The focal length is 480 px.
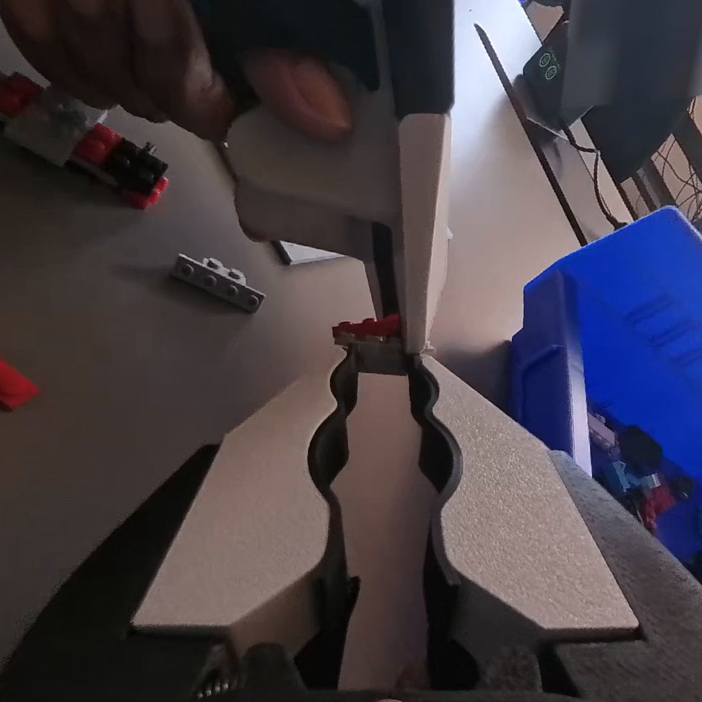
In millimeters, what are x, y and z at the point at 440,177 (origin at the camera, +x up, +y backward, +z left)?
(46, -135, -26)

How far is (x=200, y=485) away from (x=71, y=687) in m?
0.03

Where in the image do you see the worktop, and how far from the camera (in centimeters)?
(3, 509), 12.1 centimeters

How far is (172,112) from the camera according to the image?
0.16m

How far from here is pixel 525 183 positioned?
40.7 cm

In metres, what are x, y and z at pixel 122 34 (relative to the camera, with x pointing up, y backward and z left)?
(0.084, -0.147, 0.060)

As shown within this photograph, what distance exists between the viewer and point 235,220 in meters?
0.21

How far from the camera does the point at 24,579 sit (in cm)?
11.6

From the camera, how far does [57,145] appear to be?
169mm

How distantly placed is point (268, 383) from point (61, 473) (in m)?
0.07

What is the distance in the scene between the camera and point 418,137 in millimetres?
132

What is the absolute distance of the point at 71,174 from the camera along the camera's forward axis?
17.8 cm

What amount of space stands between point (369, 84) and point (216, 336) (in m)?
0.09

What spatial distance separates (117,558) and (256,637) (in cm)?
2.6

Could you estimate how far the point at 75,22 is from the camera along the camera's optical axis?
0.14 m
